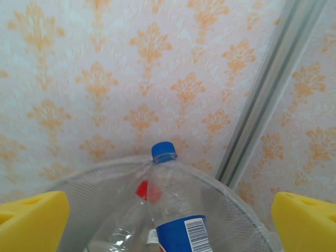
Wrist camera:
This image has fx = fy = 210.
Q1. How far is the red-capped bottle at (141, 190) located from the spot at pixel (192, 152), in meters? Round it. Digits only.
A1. 0.17

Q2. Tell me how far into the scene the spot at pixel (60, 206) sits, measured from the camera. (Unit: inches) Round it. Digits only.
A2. 3

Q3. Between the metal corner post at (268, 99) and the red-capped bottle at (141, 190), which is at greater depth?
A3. metal corner post

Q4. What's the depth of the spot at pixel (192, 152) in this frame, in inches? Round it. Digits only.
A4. 17

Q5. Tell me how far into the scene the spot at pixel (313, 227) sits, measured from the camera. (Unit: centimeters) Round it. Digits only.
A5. 7

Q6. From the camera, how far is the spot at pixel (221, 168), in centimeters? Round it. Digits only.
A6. 46

